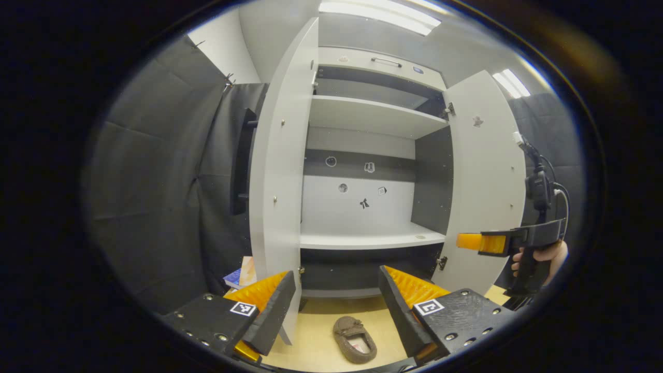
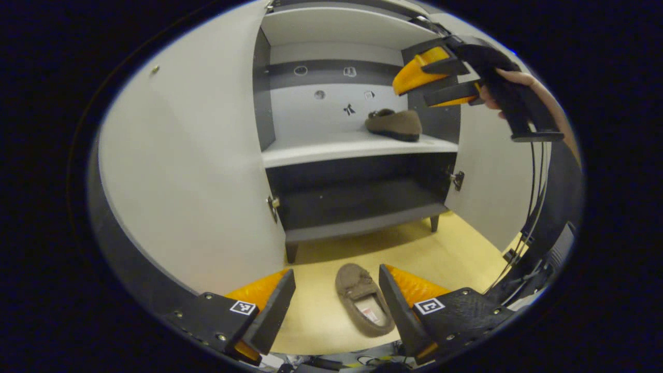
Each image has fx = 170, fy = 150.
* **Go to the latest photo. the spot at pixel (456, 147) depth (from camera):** 334 millimetres
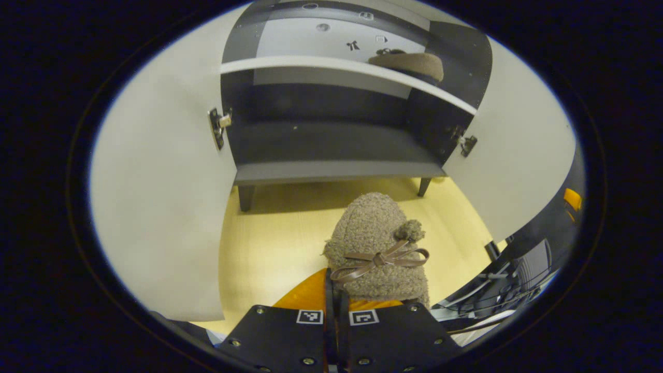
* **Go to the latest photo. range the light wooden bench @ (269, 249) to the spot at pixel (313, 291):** 284 millimetres
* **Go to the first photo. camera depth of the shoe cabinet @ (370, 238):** 439 millimetres
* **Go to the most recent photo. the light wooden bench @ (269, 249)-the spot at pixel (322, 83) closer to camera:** the light wooden bench @ (269, 249)
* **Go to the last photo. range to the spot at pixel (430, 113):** 421 millimetres
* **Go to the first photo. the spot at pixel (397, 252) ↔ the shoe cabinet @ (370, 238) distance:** 338 millimetres
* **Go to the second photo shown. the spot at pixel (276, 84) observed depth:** 395 millimetres
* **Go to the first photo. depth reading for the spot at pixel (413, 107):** 674 millimetres
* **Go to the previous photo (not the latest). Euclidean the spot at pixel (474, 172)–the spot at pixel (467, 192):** 67 millimetres
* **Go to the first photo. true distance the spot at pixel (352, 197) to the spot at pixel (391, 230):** 213 millimetres
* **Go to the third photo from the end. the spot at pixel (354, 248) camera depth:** 395 millimetres
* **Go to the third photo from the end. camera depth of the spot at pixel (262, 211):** 122 millimetres
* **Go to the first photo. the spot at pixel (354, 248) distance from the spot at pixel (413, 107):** 785 millimetres
